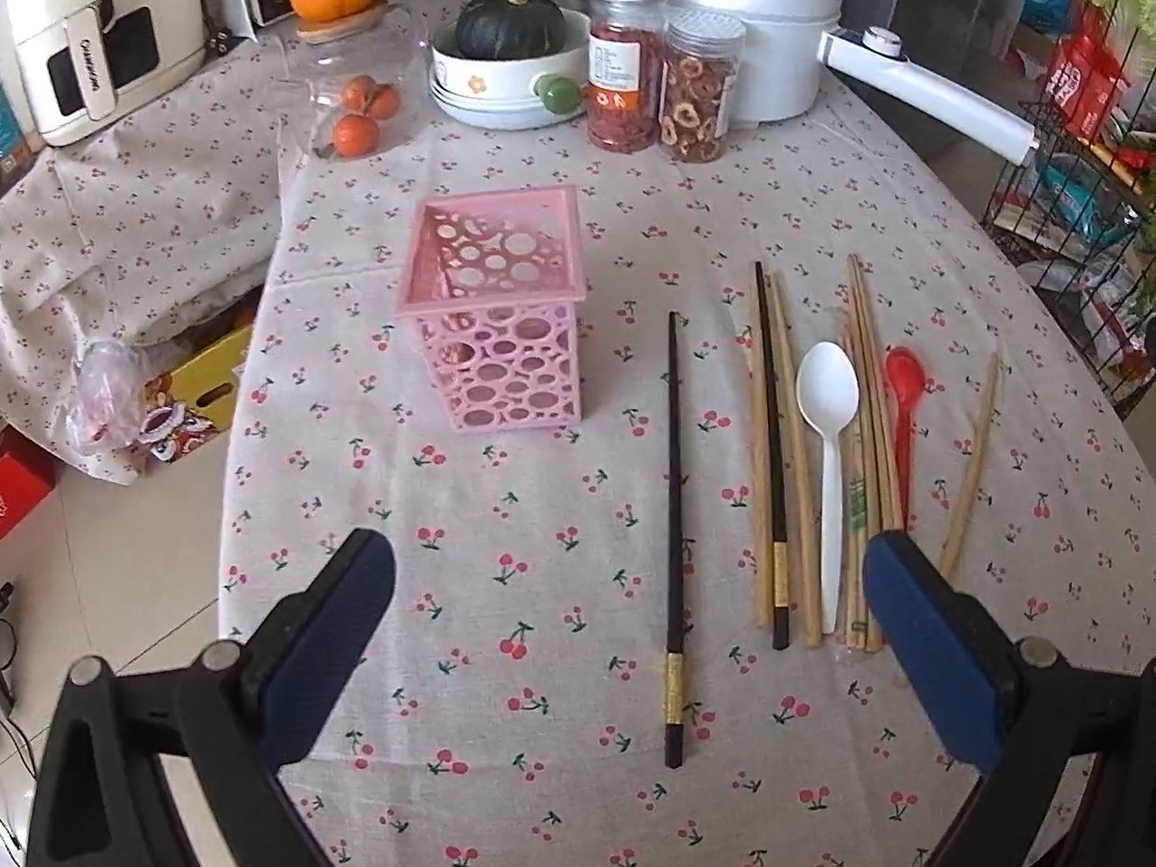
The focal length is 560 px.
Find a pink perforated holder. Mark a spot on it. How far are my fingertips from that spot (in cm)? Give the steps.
Where the fingertips would meet: pixel (625, 523), depth ≈ 13.1 cm
Pink perforated holder: pixel (512, 345), depth ≈ 23.7 cm
Ahead = object depth − fingertip depth = 23.7 − 13.1 = 10.6 cm
Right of the fingertips ≈ -4.9 cm
Down from the fingertips ≈ -4.9 cm
Straight-line distance = √(ahead² + right² + down²) = √(10.6² + (-4.9)² + (-4.9)²) = 12.7 cm
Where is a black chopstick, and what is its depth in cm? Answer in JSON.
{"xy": [674, 374], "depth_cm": 30.8}
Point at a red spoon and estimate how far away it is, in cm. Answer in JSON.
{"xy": [905, 374], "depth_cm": 30.8}
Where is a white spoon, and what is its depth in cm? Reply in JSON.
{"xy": [824, 377], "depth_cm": 29.8}
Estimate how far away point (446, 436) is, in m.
0.281
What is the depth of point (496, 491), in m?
0.265
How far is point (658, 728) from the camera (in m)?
0.201
